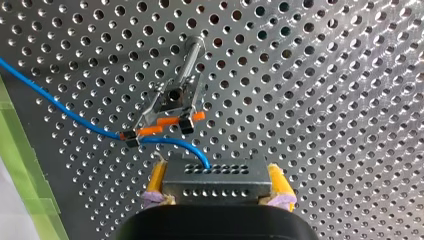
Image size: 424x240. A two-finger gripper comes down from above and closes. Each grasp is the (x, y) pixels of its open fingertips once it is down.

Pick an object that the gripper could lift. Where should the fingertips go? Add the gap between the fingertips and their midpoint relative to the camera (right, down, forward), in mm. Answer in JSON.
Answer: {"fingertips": [[118, 112], [228, 105]], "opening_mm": 58, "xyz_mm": [-21, -10, 157]}

